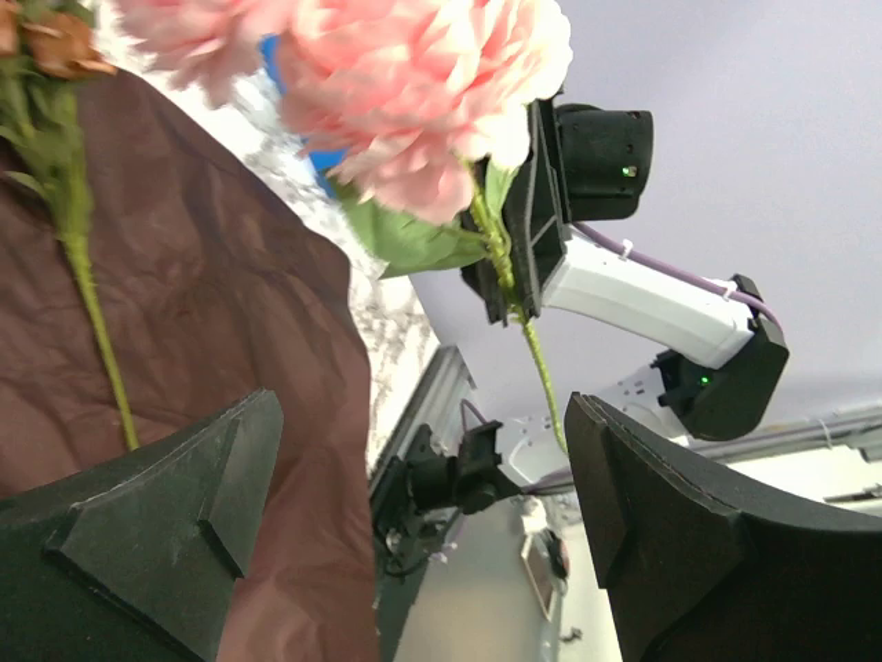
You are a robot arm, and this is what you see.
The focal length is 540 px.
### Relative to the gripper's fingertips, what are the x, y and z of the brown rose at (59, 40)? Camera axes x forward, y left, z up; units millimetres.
(196, 242, 210)

